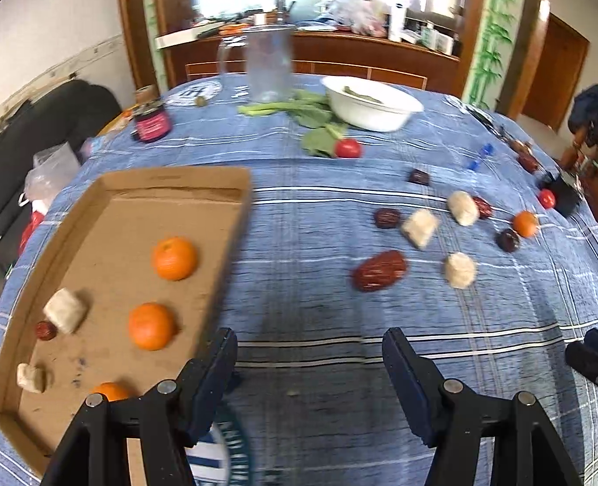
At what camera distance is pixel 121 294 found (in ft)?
0.633

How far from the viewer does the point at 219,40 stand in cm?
79.3

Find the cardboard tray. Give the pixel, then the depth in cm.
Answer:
(241,210), 20.6 cm

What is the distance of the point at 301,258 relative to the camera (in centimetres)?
21.9

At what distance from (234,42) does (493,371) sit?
510mm

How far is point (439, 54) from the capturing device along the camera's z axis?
2.138 ft

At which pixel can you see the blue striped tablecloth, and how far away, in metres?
[312,245], 0.228 metres

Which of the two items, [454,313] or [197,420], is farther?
[454,313]

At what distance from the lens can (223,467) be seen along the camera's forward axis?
0.386 feet

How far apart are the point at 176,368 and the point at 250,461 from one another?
80 mm

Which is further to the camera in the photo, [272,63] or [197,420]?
[272,63]

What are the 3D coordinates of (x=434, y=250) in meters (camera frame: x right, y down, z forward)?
(0.123, 0.005, 0.224)

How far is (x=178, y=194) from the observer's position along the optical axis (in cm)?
26.3

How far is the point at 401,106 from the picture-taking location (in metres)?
0.365

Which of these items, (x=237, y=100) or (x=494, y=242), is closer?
(x=494, y=242)

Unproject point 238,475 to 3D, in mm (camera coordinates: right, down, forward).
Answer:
(-39, 139, 115)

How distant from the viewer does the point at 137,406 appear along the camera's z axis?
0.206 ft

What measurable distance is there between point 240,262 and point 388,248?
0.126 metres

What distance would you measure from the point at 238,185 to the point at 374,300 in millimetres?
156
